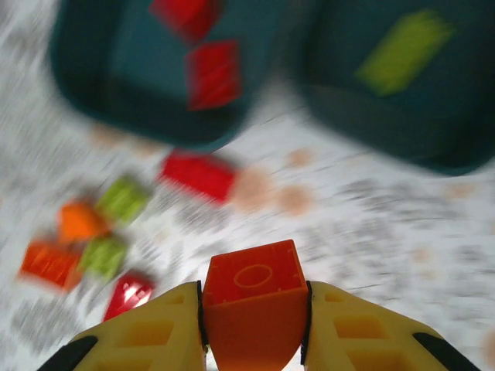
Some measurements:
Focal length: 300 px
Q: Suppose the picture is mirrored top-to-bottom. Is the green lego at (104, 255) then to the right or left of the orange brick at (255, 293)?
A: left
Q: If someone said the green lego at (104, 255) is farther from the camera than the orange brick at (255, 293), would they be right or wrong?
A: right
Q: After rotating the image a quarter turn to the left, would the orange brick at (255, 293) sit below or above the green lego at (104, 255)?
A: above
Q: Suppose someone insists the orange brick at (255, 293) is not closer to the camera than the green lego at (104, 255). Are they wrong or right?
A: wrong
